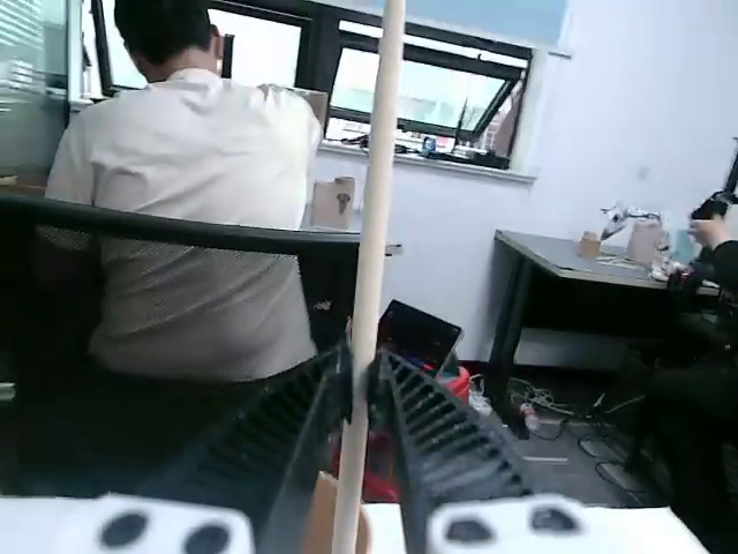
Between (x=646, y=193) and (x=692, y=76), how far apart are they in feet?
1.61

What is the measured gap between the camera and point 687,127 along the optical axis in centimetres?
217.6

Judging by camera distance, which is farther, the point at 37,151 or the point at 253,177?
the point at 37,151

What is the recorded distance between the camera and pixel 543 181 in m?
2.17

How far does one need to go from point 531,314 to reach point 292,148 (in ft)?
5.28

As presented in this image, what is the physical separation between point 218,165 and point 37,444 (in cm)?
43.3

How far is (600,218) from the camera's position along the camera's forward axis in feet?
7.30

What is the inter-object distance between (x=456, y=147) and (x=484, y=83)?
0.28m

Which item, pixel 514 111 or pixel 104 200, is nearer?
pixel 104 200

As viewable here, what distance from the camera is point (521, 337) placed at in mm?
2187

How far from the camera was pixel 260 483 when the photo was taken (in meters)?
0.09

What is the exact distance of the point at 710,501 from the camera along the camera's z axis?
4.648 ft

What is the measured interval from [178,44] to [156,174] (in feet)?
0.74

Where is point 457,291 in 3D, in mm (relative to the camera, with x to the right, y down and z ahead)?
(402, 90, 2228)

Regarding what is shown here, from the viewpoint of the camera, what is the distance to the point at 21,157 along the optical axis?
166.7cm

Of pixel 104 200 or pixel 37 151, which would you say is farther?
pixel 37 151

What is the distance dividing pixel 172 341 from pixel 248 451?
2.210 feet

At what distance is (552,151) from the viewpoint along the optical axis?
2149 millimetres

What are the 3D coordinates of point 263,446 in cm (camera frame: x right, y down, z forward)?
(-1.8, 3.2, 9.5)

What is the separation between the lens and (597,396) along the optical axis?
2.19 meters

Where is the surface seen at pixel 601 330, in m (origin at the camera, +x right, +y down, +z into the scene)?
(0.990, 0.250, 2.182)
